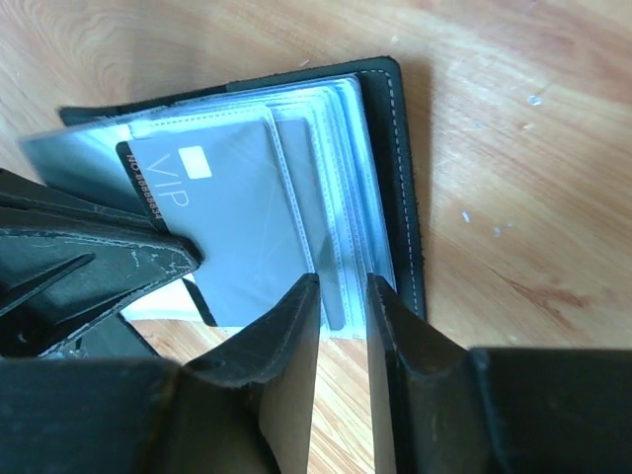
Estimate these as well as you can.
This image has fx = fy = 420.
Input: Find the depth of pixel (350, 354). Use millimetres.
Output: ~187 mm
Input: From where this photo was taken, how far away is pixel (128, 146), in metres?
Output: ~0.143 m
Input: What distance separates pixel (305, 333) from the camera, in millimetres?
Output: ~118 mm
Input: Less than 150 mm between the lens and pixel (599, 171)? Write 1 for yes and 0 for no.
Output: 1
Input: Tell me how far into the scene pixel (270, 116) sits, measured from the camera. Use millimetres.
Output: ~128 mm
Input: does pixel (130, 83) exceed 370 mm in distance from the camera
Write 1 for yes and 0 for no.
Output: 0
